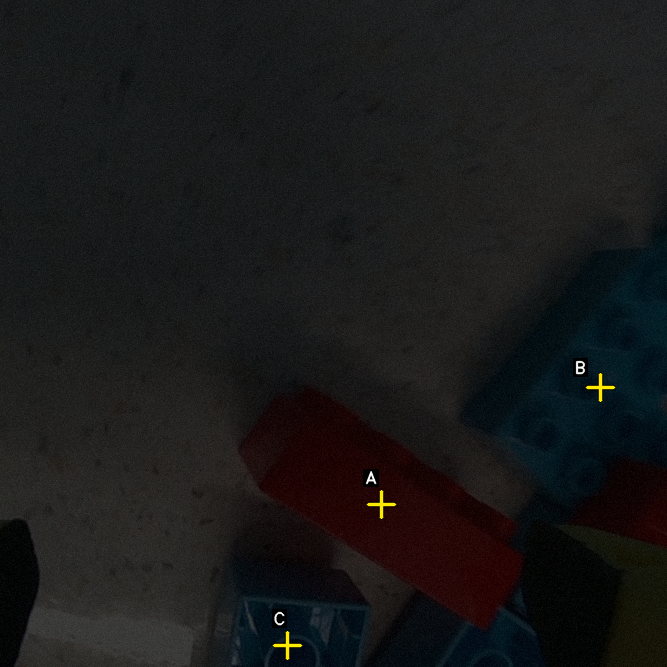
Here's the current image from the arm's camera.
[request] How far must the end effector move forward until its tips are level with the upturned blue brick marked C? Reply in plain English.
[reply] 2.4 cm forward.
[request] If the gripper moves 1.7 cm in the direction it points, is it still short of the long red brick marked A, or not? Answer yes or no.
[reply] Yes
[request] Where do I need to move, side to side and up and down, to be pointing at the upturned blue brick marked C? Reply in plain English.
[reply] I'd say 0.2 cm right and 5.5 cm down.
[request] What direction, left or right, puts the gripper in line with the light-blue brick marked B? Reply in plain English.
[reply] right
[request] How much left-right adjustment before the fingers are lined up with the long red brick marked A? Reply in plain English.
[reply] Should be 2.2 cm right.
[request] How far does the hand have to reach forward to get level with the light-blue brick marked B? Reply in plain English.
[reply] Around 6.0 cm to go.
